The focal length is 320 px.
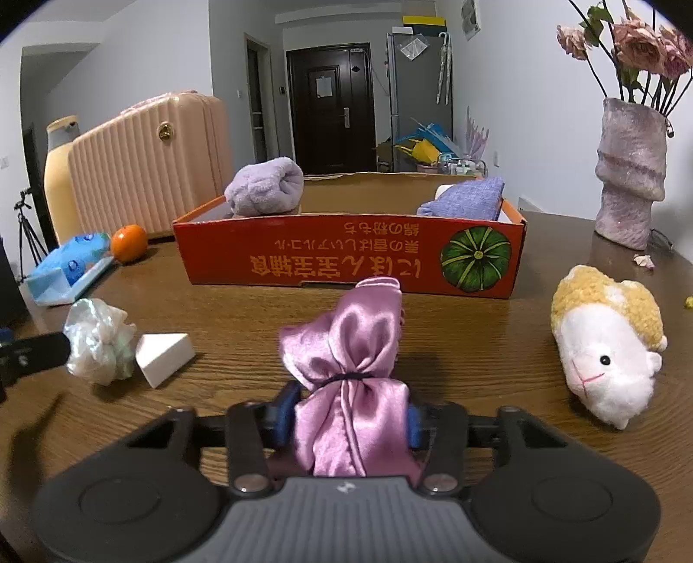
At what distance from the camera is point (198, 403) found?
0.601ft

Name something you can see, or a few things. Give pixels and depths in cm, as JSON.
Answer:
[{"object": "rolled lilac towel", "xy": [267, 186], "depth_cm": 27.4}, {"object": "plush toy", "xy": [607, 342], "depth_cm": 13.5}, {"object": "red box", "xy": [347, 260], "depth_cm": 27.0}, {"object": "brown worktop", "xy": [477, 347], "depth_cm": 21.3}, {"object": "folded purple cloth", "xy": [470, 199], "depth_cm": 29.6}, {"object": "pink satin pouch", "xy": [351, 360], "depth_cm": 12.6}]

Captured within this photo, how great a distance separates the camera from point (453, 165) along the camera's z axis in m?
1.747

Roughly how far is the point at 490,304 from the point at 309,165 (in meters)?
4.797

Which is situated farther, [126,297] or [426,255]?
[126,297]

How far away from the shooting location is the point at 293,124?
13.495ft

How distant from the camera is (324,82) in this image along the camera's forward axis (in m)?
3.719

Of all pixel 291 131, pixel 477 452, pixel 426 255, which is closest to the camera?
pixel 477 452

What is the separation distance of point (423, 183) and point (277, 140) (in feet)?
12.655

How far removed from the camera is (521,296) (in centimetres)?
26.3

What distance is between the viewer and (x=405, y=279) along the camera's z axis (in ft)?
0.887

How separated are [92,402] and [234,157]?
3033 millimetres

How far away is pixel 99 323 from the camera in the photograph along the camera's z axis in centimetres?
17.3

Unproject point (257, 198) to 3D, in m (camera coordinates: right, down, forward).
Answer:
(-0.084, -0.106, 0.278)

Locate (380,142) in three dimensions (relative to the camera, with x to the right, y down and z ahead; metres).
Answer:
(0.473, -2.464, 4.185)

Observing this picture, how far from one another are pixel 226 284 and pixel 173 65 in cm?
295.2

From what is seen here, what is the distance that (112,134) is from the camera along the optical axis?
35.7 centimetres

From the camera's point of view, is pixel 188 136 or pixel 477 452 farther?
pixel 188 136
